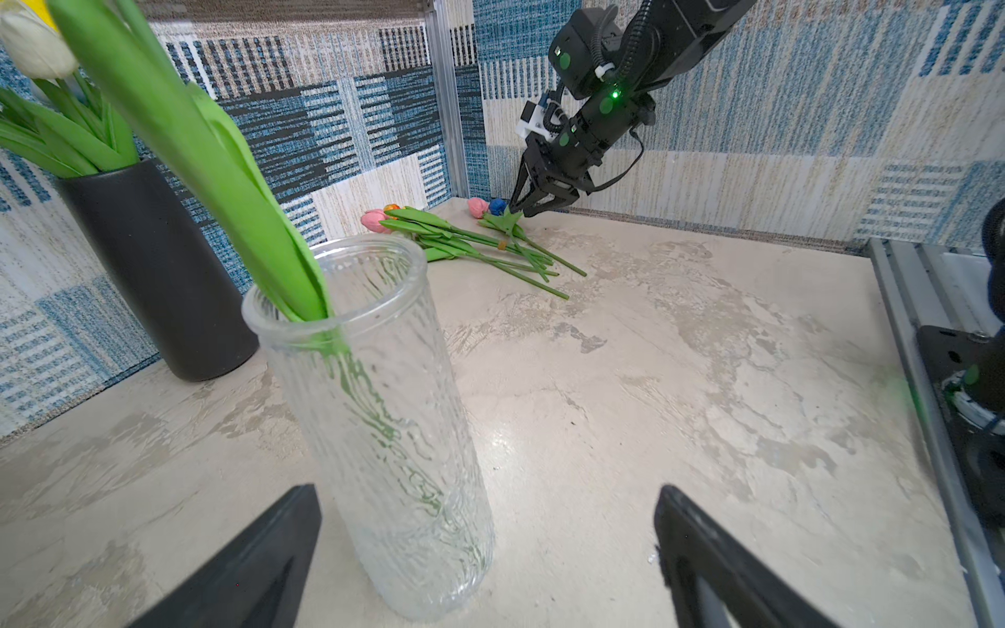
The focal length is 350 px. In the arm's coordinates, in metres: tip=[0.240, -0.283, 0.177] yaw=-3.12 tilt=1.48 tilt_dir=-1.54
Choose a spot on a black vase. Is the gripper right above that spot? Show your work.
Black vase: at (157, 271)
Going straight down, the gripper lands: below the picture
Offset right in the picture: about -0.315 m
Offset up in the picture: about 0.257 m
Picture right, in the arm's axes = (cos(yaw), sin(yaw)) = (cos(-3.12), sin(-3.12)) = (-1.000, -0.022)
Picture up, in the arm's axes = (-sin(yaw), cos(yaw)) = (0.022, -1.000)
Move = offset right * picture right + offset up * picture up = -0.315 * (-1.000, -0.022) + 0.257 * (0.022, -1.000) = (0.321, -0.250) m
Goal = tip + move = (0.240, -0.283) + (0.321, -0.250) = (0.561, -0.533) m
Length of the move = sqrt(0.321^2 + (-0.250)^2) = 0.407 m
Lined up (within 0.02 m)? 0.407 >= 0.02, so no
